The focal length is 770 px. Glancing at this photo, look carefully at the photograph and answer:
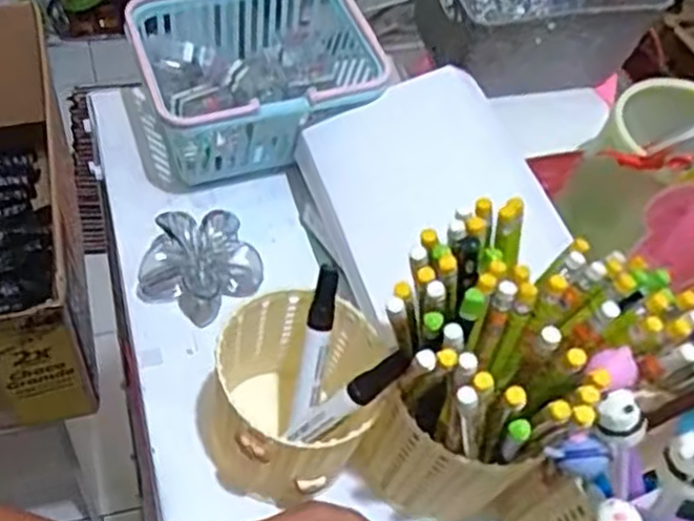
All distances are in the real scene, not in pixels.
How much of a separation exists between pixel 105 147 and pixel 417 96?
22.9 cm

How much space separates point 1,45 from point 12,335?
36.2 cm

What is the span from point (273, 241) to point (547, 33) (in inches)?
9.03

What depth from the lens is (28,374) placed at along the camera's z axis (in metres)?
0.701

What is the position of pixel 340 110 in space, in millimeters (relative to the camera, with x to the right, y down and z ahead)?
(-7, -98, 513)

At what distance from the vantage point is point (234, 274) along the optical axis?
0.483m

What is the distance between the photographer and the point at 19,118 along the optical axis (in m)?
0.865

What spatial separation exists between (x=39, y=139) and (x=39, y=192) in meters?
0.070

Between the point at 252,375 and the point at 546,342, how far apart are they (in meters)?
0.206

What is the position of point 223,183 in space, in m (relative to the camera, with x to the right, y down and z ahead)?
(-0.090, -0.055, 0.546)

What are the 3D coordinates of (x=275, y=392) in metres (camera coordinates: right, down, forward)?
(-0.046, 0.082, 0.477)

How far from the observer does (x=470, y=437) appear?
14.15 inches

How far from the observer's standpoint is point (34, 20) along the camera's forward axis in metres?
0.803

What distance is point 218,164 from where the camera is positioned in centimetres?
53.0

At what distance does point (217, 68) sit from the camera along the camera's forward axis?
533 millimetres

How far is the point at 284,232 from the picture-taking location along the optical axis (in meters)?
0.531

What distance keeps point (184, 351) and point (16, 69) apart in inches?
20.59

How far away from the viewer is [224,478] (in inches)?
16.82
